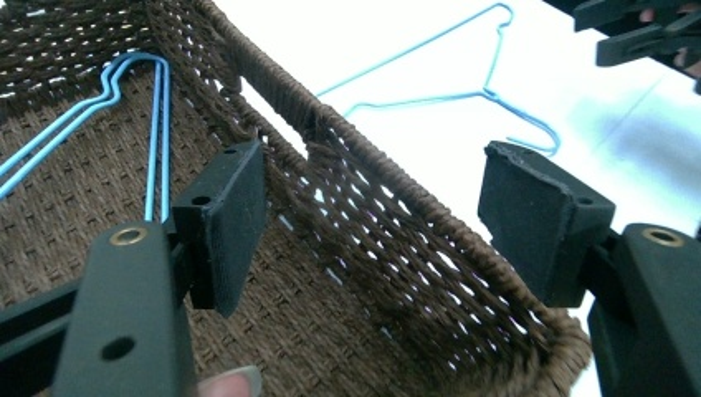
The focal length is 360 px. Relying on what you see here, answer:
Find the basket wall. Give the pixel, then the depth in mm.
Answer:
(372, 205), 181 mm

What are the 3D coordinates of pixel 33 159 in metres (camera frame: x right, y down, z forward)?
(-0.211, -0.026, 0.237)

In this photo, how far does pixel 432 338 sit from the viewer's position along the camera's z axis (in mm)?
193

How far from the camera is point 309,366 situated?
0.21 m

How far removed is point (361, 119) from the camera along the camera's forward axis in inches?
13.36

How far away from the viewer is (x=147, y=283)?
0.200 ft

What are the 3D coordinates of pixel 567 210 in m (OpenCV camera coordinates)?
(0.048, 0.003, 0.079)

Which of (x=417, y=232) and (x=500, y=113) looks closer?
(x=417, y=232)

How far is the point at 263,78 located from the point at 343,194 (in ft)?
0.26

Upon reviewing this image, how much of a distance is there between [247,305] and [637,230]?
0.673 feet

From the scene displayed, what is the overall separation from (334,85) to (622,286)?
1.078 feet

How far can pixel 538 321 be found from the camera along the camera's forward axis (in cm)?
13.2

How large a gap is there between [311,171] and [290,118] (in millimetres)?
32

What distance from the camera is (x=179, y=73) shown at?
306 millimetres

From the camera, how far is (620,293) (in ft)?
0.23

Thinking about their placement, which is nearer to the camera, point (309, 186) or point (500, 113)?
point (309, 186)

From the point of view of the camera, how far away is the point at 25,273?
216 mm

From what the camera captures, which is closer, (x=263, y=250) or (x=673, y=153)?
(x=263, y=250)
